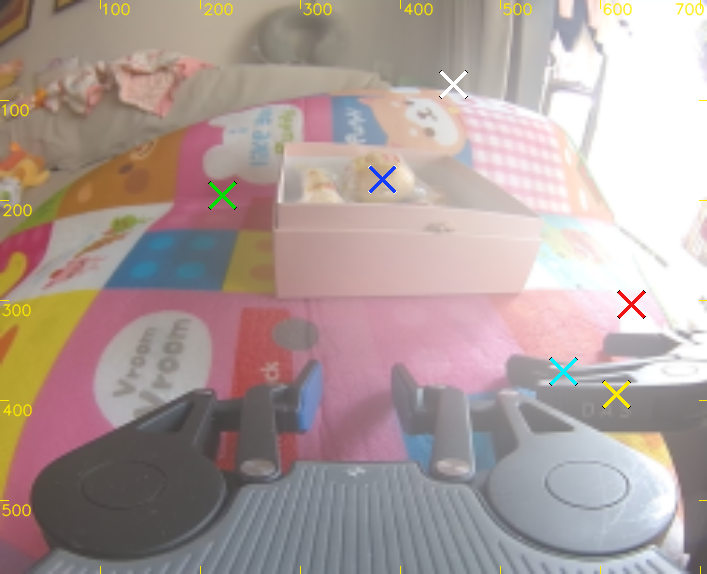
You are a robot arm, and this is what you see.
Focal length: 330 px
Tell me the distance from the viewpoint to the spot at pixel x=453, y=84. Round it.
84 cm
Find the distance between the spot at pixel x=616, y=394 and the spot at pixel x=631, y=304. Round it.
26 cm
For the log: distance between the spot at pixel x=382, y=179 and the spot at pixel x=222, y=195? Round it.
20 cm
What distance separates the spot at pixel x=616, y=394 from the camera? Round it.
9 cm
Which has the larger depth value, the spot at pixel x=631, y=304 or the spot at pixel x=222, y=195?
the spot at pixel x=222, y=195
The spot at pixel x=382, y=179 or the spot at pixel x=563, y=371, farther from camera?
the spot at pixel x=382, y=179
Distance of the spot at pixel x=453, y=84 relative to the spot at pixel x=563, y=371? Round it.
100 cm
